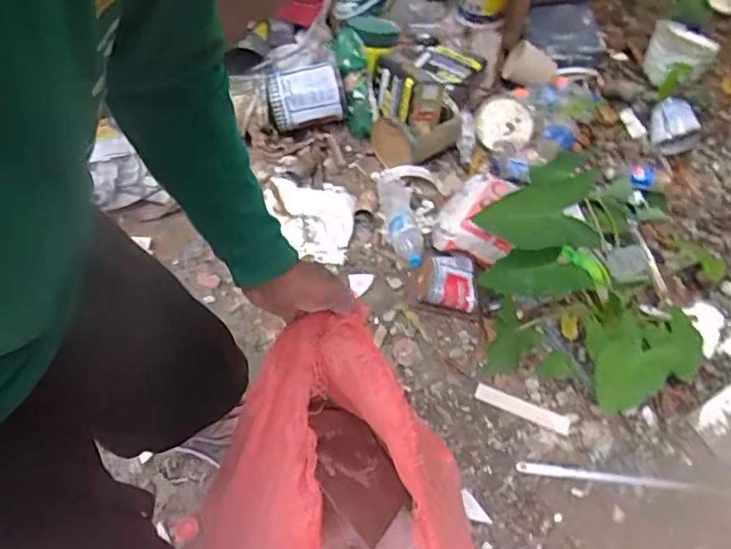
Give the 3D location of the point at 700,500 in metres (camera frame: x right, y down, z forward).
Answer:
(0.678, 0.458, 1.190)

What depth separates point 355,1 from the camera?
1775mm

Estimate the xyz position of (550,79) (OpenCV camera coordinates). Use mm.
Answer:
(565, -593, 1785)

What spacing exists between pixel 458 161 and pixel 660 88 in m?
0.64

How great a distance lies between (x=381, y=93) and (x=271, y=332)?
0.75 m

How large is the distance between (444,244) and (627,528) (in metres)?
0.73

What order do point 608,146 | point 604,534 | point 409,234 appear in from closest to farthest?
point 604,534
point 409,234
point 608,146

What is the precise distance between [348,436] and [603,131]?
52.83 inches

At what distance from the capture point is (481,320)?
137.5 cm

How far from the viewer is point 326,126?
5.545 feet

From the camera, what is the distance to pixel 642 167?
5.281 feet

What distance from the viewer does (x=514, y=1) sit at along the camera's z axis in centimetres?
179.1

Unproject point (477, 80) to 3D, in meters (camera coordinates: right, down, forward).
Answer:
(0.353, -0.610, 1.844)

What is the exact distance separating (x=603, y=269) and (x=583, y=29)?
935mm

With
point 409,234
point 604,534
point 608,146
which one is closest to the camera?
point 604,534

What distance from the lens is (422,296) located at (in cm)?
139.6

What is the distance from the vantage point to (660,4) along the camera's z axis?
1.96 m

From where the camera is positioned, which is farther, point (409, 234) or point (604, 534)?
point (409, 234)

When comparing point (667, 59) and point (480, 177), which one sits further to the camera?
point (667, 59)

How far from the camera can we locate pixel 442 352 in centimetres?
136.0

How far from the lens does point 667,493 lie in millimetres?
1205

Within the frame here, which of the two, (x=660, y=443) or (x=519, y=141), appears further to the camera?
(x=519, y=141)

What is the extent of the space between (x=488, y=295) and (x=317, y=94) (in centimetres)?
71.5
